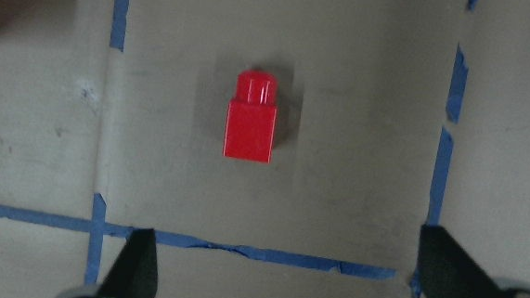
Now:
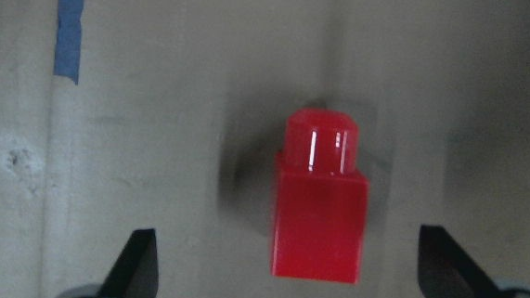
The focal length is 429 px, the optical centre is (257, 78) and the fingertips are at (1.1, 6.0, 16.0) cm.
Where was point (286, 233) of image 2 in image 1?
[231, 133]
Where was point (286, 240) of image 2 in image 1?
[231, 137]
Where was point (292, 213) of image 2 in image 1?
[235, 123]
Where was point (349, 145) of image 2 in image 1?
[269, 90]
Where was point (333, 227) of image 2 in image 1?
[256, 132]
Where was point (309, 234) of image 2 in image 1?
[243, 135]
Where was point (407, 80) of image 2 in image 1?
[312, 57]
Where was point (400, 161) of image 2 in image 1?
[306, 104]
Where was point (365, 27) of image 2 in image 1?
[287, 26]
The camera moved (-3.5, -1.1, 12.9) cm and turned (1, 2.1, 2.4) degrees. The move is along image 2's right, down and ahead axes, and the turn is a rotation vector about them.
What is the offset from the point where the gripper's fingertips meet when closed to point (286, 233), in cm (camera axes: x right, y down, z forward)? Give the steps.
In image 1: (231, 133)
Lens distortion: small
Corrected for the turn = (231, 133) rotated by (-1, -2.1, -2.4) degrees = (218, 142)
Disparity in y = 142 - 233 = -91 px
Pixels from centre = 142 - 78 = 64 px
Depth = (focal length × move down - pixels from centre × move ahead) / disparity = (429 × (-1.1) - 64 × 12.9) / (-91) = (-471.9 - 825.6) / (-91) = -1297.5 / (-91) = 14.3 cm
Right of the camera = (x - centre x) × depth / focal length = (286 - 257) × 14.3 / 429 = 1.0 cm
Down from the camera = (y - centre y) × depth / focal length = (233 - 78) × 14.3 / 429 = 5.2 cm
From the fingertips = (right, down, depth) - fingertips = (1.0, 5.2, 14.3) - (1.1, 6.0, 16.0) = (-0.1, -0.8, -1.7) cm
Is that point where the fingertips would close? yes
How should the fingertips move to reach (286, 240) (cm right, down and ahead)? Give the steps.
In image 1: (231, 137)
Lens distortion: small
Corrected for the turn = (231, 137) rotated by (-1, -2.1, -2.4) degrees = (218, 146)
Disparity in y = 146 - 240 = -94 px
Pixels from centre = 146 - 78 = 68 px
Depth = (focal length × move down - pixels from centre × move ahead) / disparity = (429 × (-1.1) - 68 × 12.9) / (-94) = (-471.9 - 877.2) / (-94) = -1349.1 / (-94) = 14.4 cm
Right of the camera = (x - centre x) × depth / focal length = (286 - 257) × 14.4 / 429 = 1.0 cm
Down from the camera = (y - centre y) × depth / focal length = (240 - 78) × 14.4 / 429 = 5.4 cm
From the fingertips = (right, down, depth) - fingertips = (1.0, 5.4, 14.4) - (1.1, 6.0, 16.0) = (-0.1, -0.6, -1.6) cm
Is that point where the fingertips would close? yes
